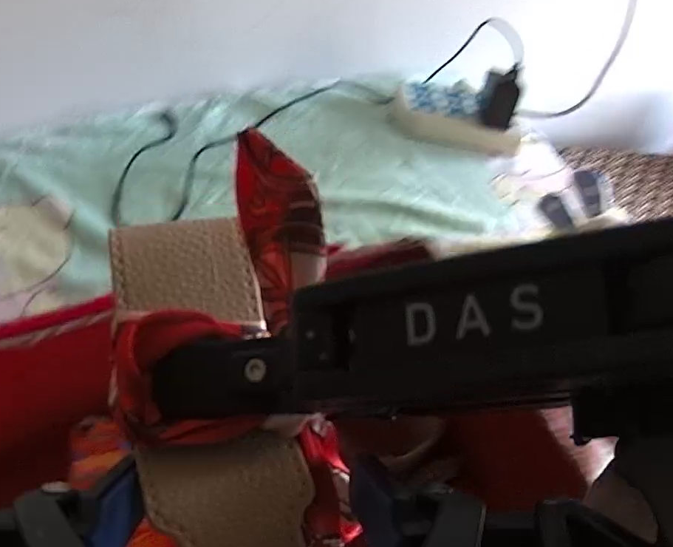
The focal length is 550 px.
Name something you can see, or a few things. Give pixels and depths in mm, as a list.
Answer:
- box (13, 386): 246 mm
- white power strip (449, 122): 638 mm
- strap (226, 503): 121 mm
- scarf knot (138, 370): 119 mm
- black bar marked DAS (471, 311): 72 mm
- green bedsheet (13, 185): 478 mm

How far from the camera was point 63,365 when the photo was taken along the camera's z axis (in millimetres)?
252

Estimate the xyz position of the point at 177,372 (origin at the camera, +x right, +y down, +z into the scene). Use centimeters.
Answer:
(-3.5, 2.2, 11.8)

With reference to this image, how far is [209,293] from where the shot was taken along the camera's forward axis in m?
0.143

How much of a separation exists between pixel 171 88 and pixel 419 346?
61.8cm

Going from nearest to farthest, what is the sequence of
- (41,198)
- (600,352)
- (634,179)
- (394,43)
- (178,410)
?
(600,352), (178,410), (41,198), (394,43), (634,179)

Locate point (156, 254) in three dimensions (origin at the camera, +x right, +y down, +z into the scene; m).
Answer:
(-0.049, -0.006, 0.144)

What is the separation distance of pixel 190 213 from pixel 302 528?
40.4cm

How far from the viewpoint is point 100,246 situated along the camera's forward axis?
17.41 inches

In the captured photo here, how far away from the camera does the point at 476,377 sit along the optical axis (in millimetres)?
70

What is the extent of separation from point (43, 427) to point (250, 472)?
0.223 m

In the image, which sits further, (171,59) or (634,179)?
(634,179)

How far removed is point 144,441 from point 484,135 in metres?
0.612

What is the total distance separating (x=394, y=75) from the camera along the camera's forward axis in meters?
0.746

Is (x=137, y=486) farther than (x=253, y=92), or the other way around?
(x=253, y=92)

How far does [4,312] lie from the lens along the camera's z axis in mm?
377

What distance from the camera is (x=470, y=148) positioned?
0.659 metres

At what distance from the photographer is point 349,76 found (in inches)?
28.29
